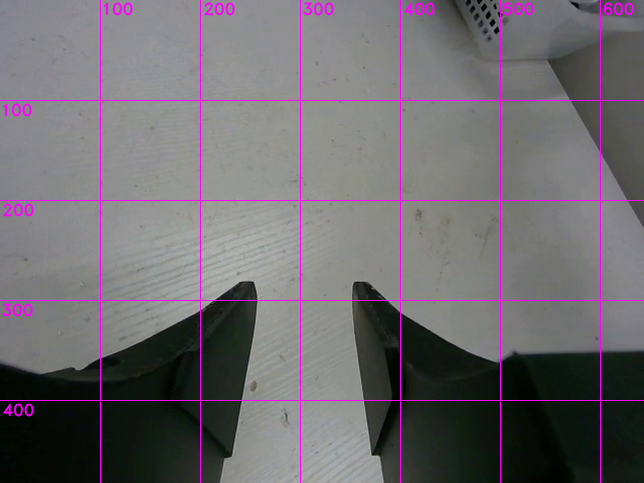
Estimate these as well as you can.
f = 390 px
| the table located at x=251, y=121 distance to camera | 29.3 cm |
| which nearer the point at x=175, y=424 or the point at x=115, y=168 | the point at x=175, y=424 |
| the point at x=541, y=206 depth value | 43.1 cm |
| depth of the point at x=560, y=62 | 57.0 cm |
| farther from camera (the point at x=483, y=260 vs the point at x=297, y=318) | the point at x=483, y=260 |
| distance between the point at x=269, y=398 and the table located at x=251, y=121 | 19.6 cm |
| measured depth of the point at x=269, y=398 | 23.6 cm |
